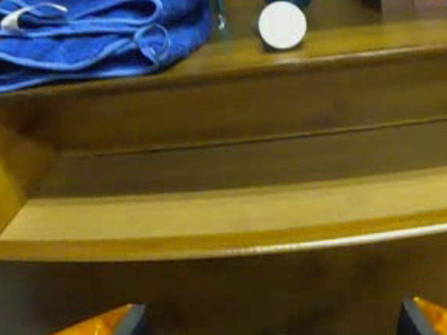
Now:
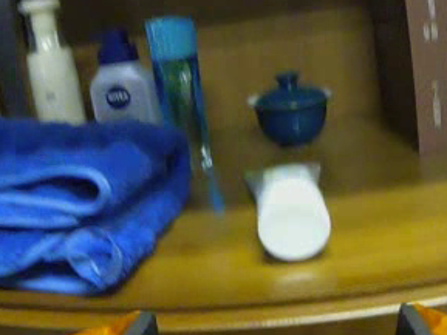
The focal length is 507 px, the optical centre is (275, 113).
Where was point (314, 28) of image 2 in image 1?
out of view
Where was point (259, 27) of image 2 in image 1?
out of view
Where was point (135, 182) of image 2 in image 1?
[179, 9]
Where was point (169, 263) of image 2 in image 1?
[199, 59]
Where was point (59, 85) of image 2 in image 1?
out of view
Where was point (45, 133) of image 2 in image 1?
out of view
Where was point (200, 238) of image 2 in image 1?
[219, 50]
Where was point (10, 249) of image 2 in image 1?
[91, 48]
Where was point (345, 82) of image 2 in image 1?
out of view
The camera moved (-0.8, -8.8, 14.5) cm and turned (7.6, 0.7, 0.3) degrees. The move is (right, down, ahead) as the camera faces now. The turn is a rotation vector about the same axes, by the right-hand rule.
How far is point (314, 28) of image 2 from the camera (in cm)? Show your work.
Match in image 1: out of view, so can't triangulate
Estimated depth ≈ 53.8 cm
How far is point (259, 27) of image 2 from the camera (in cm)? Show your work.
Match in image 1: out of view, so can't triangulate
Estimated depth ≈ 54.0 cm
